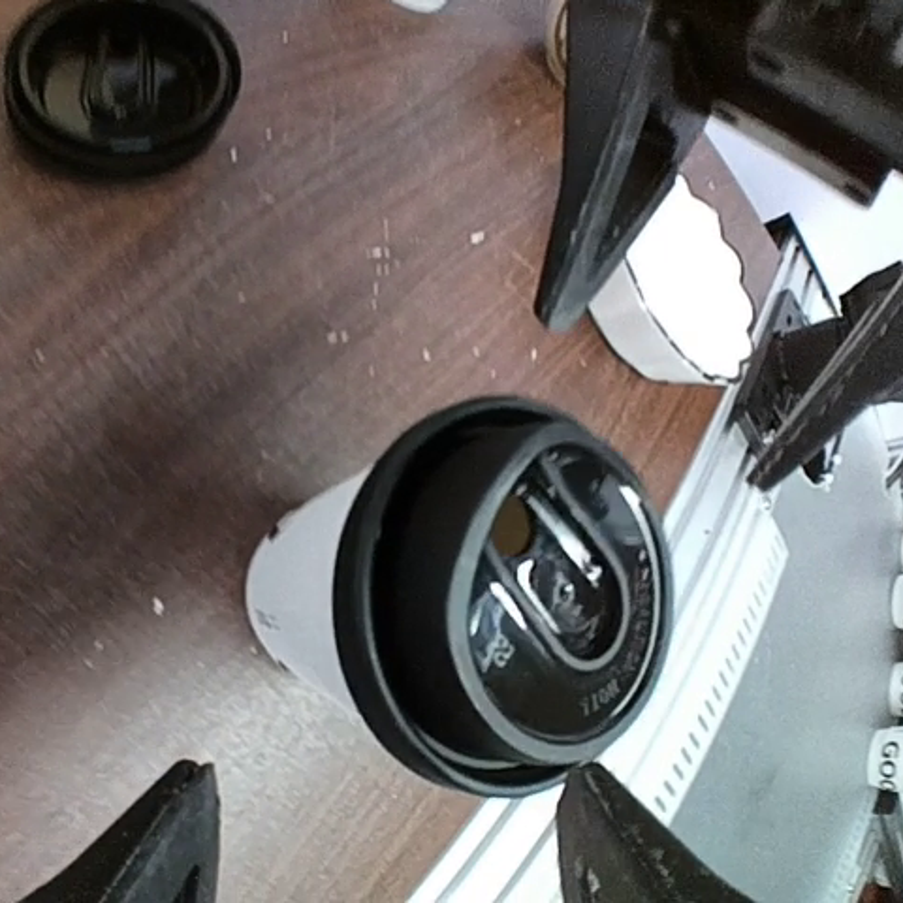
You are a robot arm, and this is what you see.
[INFO] the black lid at [123, 85] gripper-relative location: Left 10.3 cm, up 13.9 cm, forward 17.7 cm
